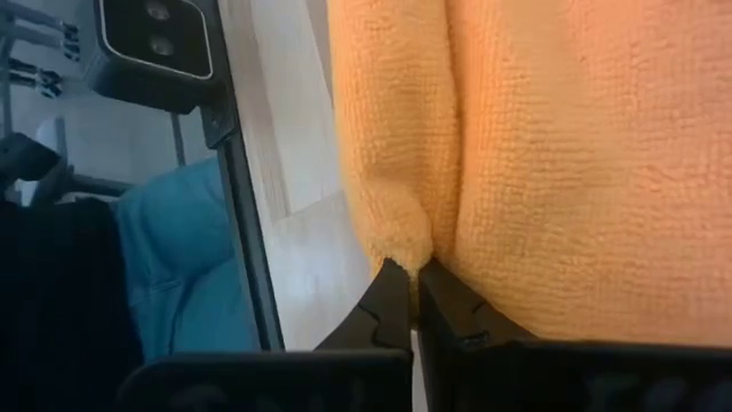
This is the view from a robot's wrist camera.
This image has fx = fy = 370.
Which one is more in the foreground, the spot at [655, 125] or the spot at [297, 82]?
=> the spot at [655, 125]
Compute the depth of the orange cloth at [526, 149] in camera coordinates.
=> ~88 mm
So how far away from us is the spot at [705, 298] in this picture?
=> ~76 mm
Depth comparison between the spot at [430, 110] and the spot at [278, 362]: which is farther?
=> the spot at [430, 110]
